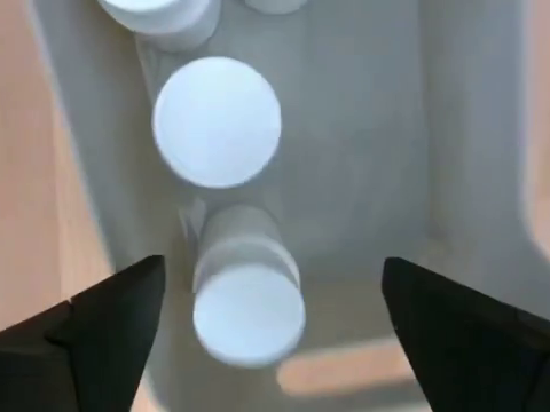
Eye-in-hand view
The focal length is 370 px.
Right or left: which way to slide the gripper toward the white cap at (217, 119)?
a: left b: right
a: left
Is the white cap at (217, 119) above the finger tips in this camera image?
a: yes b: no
a: yes
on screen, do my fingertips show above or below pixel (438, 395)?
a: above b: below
a: above
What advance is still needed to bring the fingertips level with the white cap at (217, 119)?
0.7 cm
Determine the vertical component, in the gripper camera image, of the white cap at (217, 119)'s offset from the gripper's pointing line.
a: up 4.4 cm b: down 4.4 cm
a: up 4.4 cm
